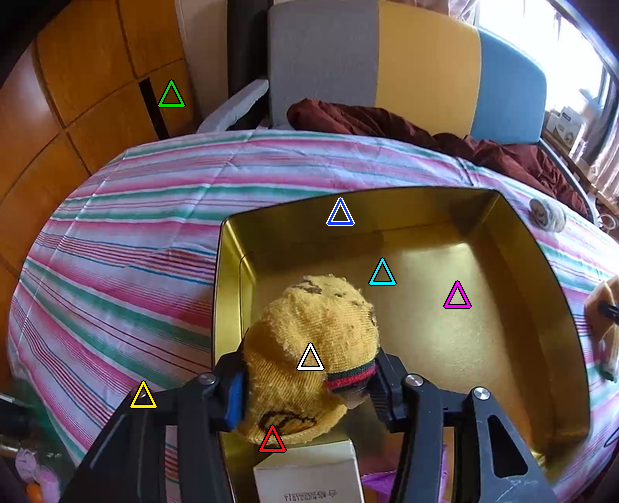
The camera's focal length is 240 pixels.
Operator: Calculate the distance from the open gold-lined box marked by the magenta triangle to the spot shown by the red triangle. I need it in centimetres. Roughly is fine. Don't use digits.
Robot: Nineteen centimetres
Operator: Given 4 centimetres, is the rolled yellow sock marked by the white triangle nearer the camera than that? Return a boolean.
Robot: False
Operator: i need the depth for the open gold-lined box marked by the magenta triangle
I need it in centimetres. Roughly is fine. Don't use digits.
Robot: Eighteen centimetres
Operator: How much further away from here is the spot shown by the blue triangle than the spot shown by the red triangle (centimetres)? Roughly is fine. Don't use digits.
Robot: Eleven centimetres
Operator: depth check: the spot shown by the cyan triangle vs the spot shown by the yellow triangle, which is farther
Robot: The spot shown by the cyan triangle
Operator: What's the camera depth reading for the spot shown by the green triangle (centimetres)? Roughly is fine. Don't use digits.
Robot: Sixty-nine centimetres
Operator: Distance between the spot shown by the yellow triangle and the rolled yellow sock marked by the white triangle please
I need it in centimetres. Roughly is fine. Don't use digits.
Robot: Six centimetres
